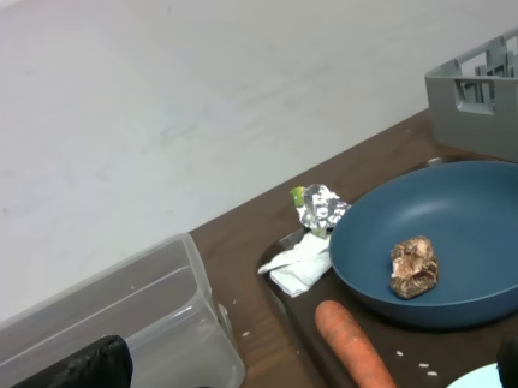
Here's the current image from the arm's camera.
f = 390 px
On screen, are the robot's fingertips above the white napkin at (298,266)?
no
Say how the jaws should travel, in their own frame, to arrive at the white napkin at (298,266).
left by 1.8 centimetres, then down by 15.2 centimetres, then forward by 27.0 centimetres
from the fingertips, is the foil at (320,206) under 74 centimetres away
yes
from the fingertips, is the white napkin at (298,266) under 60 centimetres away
yes
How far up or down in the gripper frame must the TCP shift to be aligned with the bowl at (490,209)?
down by 8.9 centimetres
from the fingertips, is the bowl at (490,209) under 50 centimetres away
yes
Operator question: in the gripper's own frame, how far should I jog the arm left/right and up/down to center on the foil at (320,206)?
right by 0.5 centimetres, then down by 12.2 centimetres
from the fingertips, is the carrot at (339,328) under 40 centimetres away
yes
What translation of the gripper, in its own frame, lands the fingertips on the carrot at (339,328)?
right by 1.8 centimetres, then down by 13.4 centimetres, then forward by 15.7 centimetres
